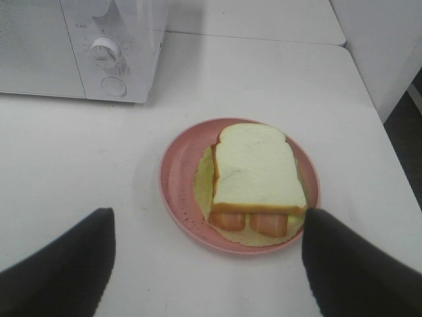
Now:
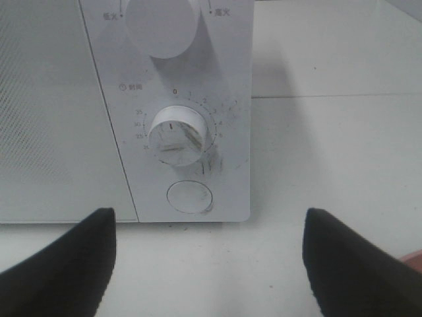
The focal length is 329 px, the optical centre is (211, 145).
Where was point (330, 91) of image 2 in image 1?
[226, 32]
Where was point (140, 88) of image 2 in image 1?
[85, 27]
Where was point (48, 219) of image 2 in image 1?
[34, 92]
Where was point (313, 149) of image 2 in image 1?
[199, 70]
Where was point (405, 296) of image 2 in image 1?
on the gripper
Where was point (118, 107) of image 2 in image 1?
[74, 35]
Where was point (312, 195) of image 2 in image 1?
[188, 95]
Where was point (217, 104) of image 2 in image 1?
[124, 39]
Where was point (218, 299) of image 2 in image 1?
[125, 136]
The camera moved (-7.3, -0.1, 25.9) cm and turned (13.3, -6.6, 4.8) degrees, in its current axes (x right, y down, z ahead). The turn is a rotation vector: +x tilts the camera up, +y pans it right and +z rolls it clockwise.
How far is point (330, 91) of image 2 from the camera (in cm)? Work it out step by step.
In image 1: (226, 32)
Lens distortion: small
With the camera's turn undone = (226, 32) rotated by (-13.3, 6.6, -4.8) degrees = (257, 109)
Shift in x = 257 - 330 = -73 px
Pixels from centre = 257 - 211 = 46 px
Depth = (focal length * move right - pixels from centre * move ahead) / shift = (329 * (-7.3) - 46 * 25.9) / (-73) = (-2401.7 - 1191.4) / (-73) = -3593.1 / (-73) = 49.2 cm
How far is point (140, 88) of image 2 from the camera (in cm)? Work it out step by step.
In image 1: (85, 27)
Lens distortion: small
With the camera's turn undone = (85, 27) rotated by (-13.3, 6.6, -4.8) degrees = (126, 119)
Shift in y = 119 - 88 = 31 px
Pixels from centre = 119 - 145 = -26 px
Depth = (focal length * move down - pixels from centre * move ahead) / shift = (329 * (-0.1) - (-26) * 25.9) / 31 = (-32.9 - (-673.4)) / 31 = 640.5 / 31 = 20.7 cm
